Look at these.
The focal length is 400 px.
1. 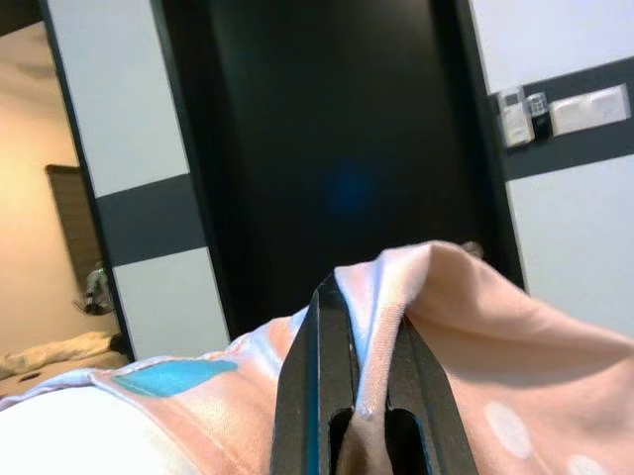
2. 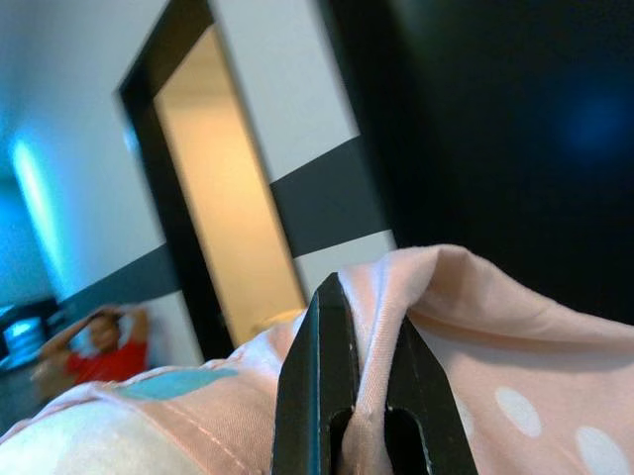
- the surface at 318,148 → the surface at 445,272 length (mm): 916
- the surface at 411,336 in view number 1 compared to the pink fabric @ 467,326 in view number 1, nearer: surface at 411,336 in view number 1
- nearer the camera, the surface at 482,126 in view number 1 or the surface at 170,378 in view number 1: surface at 170,378 in view number 1
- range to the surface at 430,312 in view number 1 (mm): 107
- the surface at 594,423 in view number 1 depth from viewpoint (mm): 115
